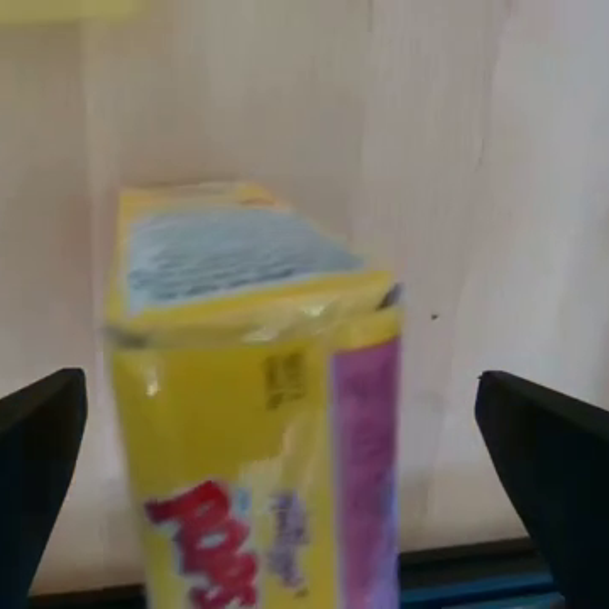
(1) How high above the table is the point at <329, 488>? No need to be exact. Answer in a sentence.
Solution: The point at <329, 488> is 124 mm above the table.
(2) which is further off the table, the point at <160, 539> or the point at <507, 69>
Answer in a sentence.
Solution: Of the point at <160, 539> and the point at <507, 69>, the point at <160, 539> is higher.
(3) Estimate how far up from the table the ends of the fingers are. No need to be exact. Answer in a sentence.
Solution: The fingertips are 93 mm off the table.
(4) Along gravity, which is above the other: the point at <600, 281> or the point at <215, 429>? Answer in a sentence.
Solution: The one that's higher is the point at <215, 429>.
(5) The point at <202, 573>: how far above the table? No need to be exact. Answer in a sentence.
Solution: Relative to the table, the height of the point at <202, 573> is 123 mm.
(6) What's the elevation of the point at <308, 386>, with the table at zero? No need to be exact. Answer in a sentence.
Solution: The point at <308, 386> is 123 mm above the table.
